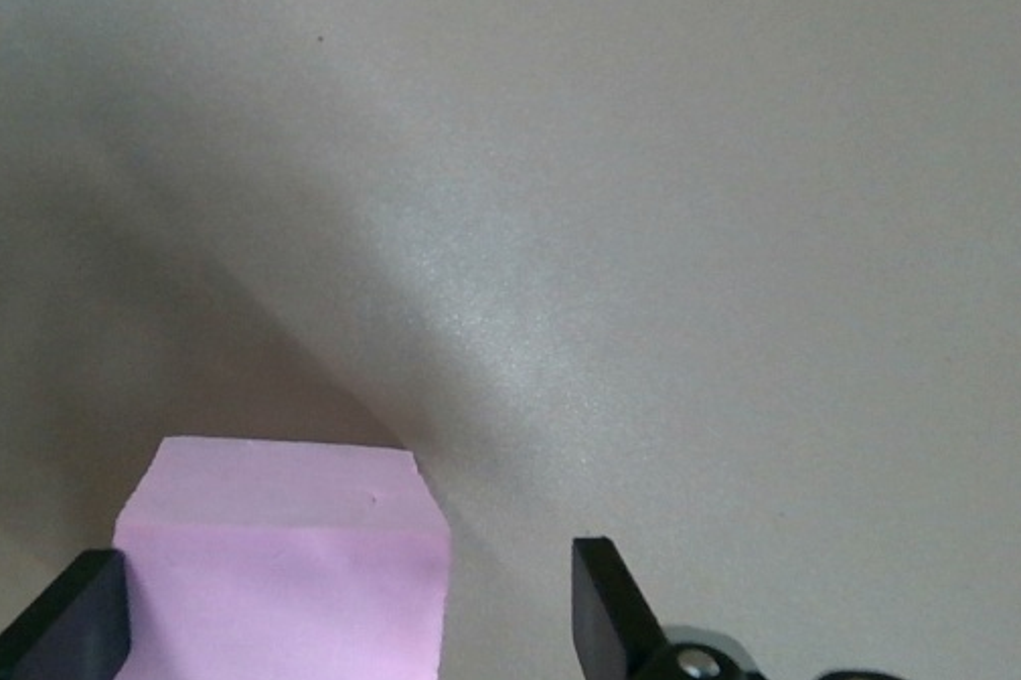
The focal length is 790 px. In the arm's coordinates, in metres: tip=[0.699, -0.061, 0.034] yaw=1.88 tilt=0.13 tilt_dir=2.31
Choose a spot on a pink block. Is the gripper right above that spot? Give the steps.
Pink block: pixel (288, 563)
Going straight down, the gripper lands at: (352, 553)
Offset right in the picture ≈ -0.013 m
Offset up in the picture ≈ 0.006 m
Picture right, in the arm's axes = (cos(yaw), sin(yaw)) = (cos(1.88), sin(1.88)) = (-0.304, 0.953)
Picture up, in the arm's axes = (-sin(yaw), cos(yaw)) = (-0.953, -0.304)
Move = offset right * picture right + offset up * picture up = -0.013 * (-0.304, 0.953) + 0.006 * (-0.953, -0.304) = (-0.002, -0.014) m
Goal = tip + move = (0.699, -0.061) + (-0.002, -0.014) = (0.697, -0.075) m
Distance to move = sqrt((-0.002)^2 + (-0.014)^2) = 0.014 m
Lined up (within 0.02 m)? 0.014 < 0.02, so yes
